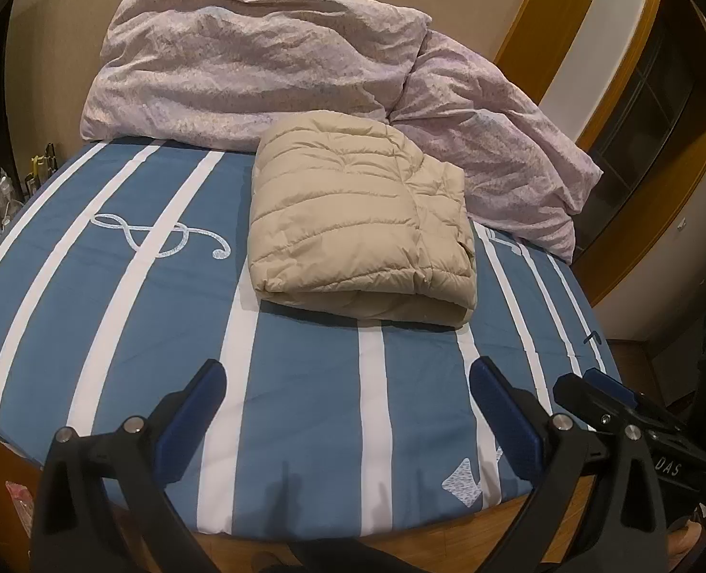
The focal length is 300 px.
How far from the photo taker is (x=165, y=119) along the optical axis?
0.379 meters

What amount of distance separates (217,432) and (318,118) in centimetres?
40.3

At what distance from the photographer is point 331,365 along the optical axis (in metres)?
0.276

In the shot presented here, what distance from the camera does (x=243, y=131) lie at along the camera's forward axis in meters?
0.429

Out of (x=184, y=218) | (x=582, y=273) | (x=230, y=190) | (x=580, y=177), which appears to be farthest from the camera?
(x=582, y=273)

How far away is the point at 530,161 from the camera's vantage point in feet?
1.584

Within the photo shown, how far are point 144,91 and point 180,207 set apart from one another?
27.7 cm

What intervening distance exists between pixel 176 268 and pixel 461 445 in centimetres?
35.7

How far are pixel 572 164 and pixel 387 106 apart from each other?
46.2 centimetres

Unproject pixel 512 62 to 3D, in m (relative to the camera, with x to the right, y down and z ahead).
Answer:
(0.367, -0.506, 0.452)

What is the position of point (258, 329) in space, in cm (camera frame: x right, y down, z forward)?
(-9.1, 4.1, 27.4)

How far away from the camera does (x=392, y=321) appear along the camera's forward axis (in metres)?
0.334

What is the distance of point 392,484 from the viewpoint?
21.8cm

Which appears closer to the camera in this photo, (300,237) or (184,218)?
(300,237)

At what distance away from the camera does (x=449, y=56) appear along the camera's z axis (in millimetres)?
411

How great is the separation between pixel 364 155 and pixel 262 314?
23.7 cm

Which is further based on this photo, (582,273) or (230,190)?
(582,273)

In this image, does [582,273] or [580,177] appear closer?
[580,177]

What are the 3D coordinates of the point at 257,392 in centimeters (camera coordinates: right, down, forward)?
(-8.2, 9.2, 23.5)

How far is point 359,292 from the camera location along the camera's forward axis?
0.290m

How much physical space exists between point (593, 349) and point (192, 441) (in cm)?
68.8

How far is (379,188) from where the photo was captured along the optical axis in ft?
1.076

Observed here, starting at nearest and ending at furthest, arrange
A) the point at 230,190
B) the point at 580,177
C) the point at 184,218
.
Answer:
the point at 184,218, the point at 230,190, the point at 580,177
